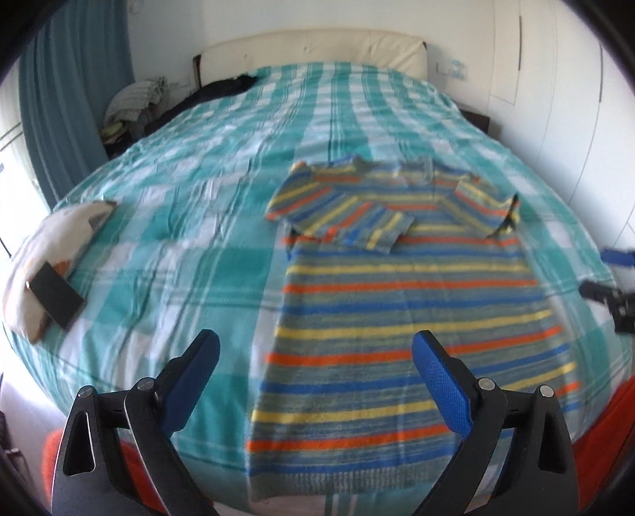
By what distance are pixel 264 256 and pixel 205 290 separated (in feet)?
0.285

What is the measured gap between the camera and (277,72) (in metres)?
1.187

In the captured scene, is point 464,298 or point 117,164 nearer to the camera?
point 464,298

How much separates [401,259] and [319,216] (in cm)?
13.1

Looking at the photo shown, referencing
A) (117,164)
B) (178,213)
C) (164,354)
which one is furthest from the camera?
(117,164)

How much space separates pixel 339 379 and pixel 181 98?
2322mm

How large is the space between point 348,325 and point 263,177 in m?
0.339

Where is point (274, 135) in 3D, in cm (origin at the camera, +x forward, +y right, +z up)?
(64.4, -11.7, 37.9)

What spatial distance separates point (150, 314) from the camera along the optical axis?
9.99 inches

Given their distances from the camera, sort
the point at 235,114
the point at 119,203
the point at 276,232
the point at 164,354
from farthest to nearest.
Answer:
the point at 235,114
the point at 119,203
the point at 276,232
the point at 164,354

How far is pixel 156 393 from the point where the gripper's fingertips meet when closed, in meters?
0.087

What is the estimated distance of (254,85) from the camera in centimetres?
118.2

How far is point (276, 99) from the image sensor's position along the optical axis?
1096 mm

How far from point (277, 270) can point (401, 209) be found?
0.212 m

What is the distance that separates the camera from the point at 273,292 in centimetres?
27.0

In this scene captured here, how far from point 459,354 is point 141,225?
53.3 centimetres

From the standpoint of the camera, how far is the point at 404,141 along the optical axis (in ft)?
1.765

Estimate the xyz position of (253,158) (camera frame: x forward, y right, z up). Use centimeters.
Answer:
(51.2, -14.0, 24.1)

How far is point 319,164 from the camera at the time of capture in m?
0.467

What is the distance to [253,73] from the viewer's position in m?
1.209

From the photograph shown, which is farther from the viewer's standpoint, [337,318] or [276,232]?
[276,232]

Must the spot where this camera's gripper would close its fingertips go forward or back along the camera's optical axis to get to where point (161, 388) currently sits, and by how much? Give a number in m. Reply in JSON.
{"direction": "back", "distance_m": 0.068}

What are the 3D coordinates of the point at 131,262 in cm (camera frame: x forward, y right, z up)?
(31.9, -29.7, 0.5)

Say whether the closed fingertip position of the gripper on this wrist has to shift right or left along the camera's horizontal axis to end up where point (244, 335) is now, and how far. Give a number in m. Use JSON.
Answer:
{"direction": "left", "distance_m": 0.070}

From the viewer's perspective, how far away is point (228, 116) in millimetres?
991

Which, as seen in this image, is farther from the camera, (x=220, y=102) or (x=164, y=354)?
(x=220, y=102)

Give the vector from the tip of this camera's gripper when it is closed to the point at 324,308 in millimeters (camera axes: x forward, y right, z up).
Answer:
(118, 11, -10)
